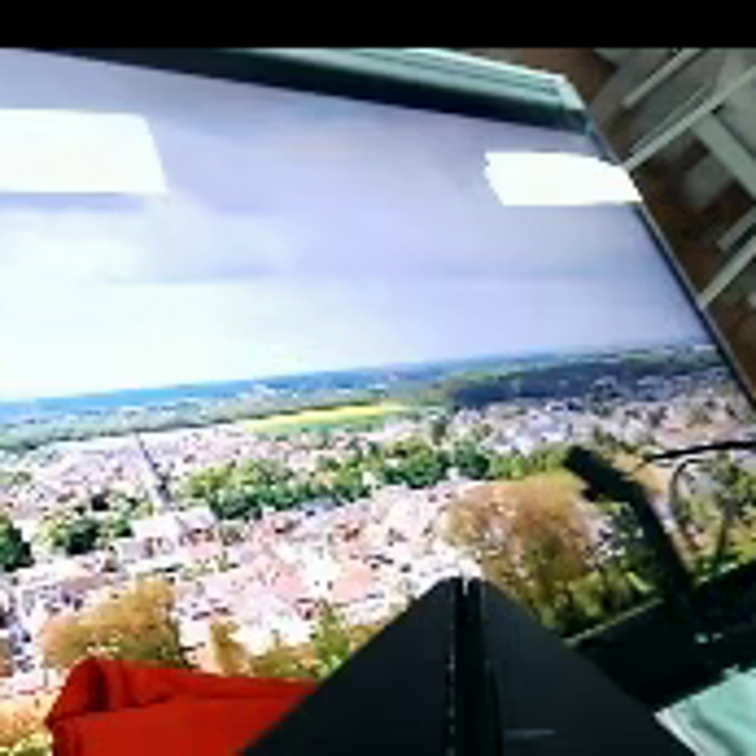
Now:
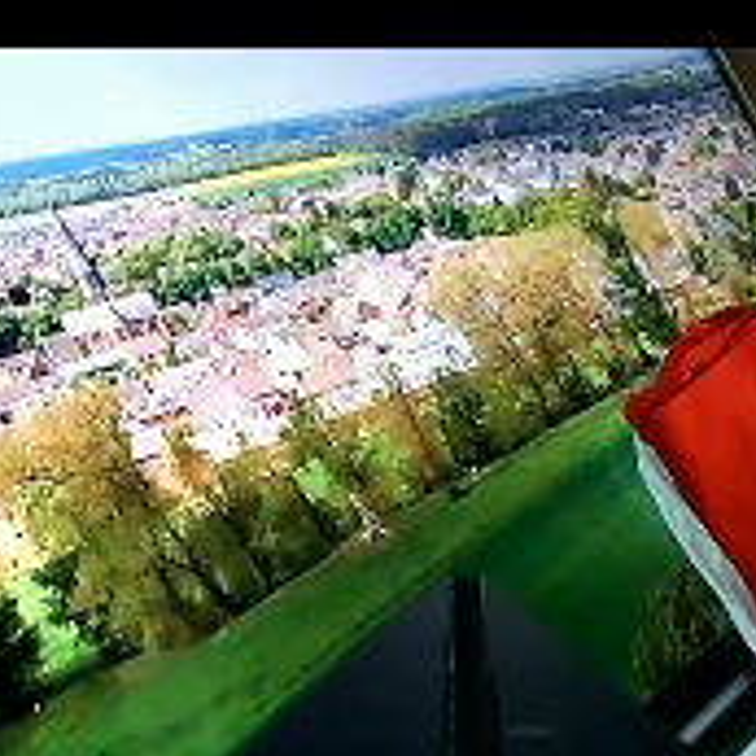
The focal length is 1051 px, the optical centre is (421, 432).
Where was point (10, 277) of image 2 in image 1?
[93, 488]
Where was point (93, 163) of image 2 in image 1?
[174, 398]
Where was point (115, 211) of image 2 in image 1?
[187, 438]
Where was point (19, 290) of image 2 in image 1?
[99, 499]
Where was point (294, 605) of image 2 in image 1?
out of view
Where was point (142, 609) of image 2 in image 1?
out of view
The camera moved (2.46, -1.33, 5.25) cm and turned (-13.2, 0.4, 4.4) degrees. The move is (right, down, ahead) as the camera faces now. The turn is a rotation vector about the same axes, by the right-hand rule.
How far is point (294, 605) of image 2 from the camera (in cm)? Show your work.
Same point in image 1: out of view, so can't triangulate
Depth by eye ≈ 62.6 cm
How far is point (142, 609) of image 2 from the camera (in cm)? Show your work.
Same point in image 1: out of view, so can't triangulate
Depth by eye ≈ 57.7 cm
